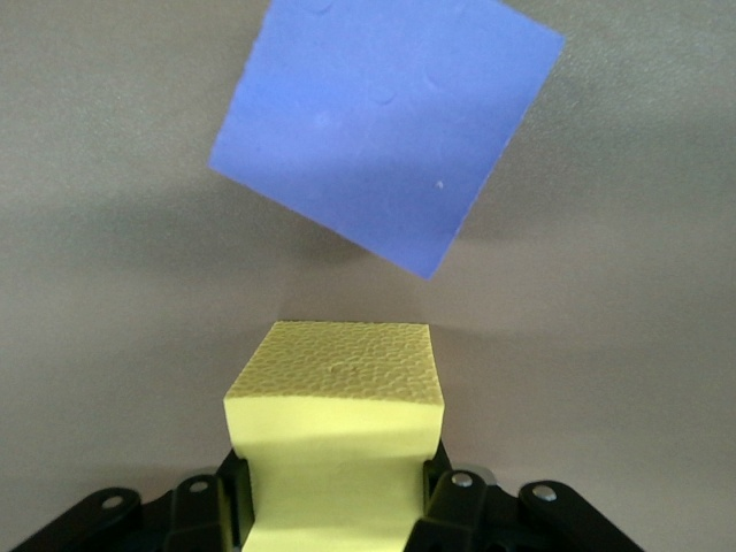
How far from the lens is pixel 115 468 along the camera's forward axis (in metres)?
0.199

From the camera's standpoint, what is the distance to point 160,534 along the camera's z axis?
0.333 ft

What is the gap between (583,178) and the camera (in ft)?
0.509

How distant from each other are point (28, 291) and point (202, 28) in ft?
0.417

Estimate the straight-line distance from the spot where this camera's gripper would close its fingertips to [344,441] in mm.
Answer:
49

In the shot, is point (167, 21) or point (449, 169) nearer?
point (449, 169)

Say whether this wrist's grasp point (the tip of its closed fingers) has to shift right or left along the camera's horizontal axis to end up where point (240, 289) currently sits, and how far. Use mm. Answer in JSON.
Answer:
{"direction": "left", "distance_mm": 39}

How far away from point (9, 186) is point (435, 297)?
0.168 meters

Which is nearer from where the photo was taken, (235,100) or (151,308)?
(235,100)

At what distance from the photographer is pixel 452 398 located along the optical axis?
182mm

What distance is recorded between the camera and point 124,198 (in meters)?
0.166

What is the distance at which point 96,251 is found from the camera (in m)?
0.173

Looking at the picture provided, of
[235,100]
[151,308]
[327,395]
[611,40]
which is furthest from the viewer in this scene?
[151,308]

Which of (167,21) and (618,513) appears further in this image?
(618,513)

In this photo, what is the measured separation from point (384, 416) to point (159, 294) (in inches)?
4.34

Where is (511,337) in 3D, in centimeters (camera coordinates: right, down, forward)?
(5.5, 2.3, 17.3)

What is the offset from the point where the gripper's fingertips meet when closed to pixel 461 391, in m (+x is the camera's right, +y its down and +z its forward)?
(0.048, -0.013, 0.017)

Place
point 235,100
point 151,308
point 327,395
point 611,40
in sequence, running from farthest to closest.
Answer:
point 151,308 → point 611,40 → point 327,395 → point 235,100

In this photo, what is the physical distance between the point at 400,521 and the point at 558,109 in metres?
0.140

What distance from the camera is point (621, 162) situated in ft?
0.502

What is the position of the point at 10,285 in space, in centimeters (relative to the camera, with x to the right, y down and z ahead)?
(-14.7, 0.3, 18.0)

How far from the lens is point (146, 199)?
0.165m

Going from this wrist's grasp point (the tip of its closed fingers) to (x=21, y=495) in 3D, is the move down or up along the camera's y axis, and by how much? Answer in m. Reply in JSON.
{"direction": "down", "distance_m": 0.042}

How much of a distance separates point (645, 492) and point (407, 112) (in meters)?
0.193

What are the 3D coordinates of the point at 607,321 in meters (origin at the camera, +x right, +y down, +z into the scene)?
(0.091, 0.017, 0.169)

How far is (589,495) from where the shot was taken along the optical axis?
191 millimetres

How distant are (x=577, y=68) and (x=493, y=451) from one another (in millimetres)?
150
